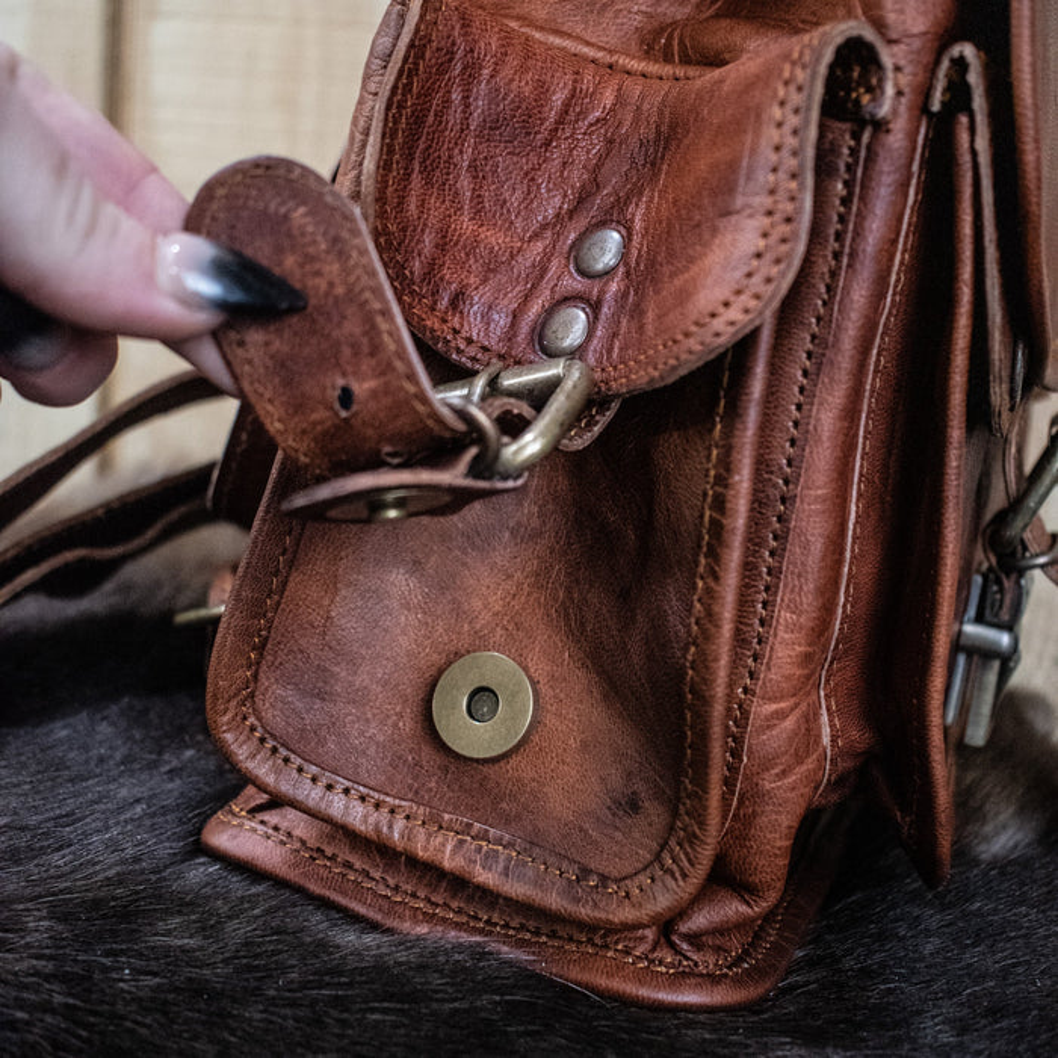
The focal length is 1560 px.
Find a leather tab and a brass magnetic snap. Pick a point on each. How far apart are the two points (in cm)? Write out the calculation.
Leather tab: at (336, 339), depth ≈ 24.6 cm
Brass magnetic snap: at (482, 706), depth ≈ 27.3 cm
Gap in the image plane ≈ 6.5 cm
Depth gap = 27.3 - 24.6 = 2.7 cm
Distance = √(gap in the image plane² + depth gap²) = √(6.5² + 2.7²) = 7.0 cm
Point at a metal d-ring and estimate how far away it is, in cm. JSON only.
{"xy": [540, 395], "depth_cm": 26.1}
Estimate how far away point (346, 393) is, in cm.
24.7
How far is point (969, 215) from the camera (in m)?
0.253
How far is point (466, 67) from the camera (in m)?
0.280
